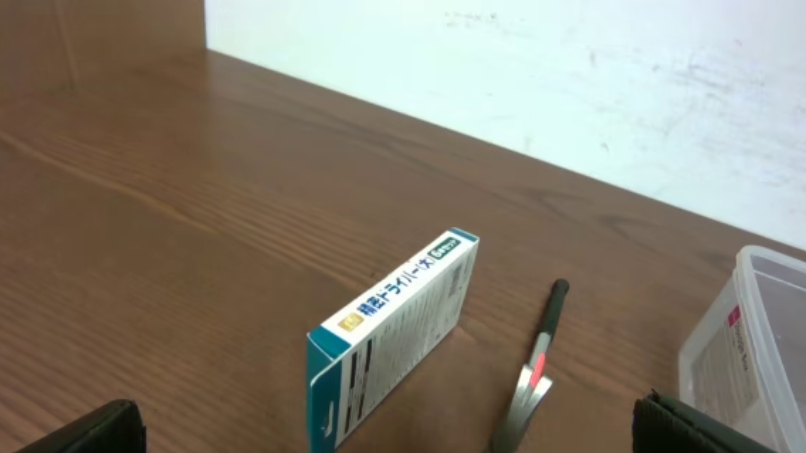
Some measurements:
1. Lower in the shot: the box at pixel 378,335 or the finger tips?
the finger tips
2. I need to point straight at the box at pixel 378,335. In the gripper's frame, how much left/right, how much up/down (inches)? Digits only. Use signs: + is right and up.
-0.5, -2.4
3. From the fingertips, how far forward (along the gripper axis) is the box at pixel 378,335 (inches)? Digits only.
4.5
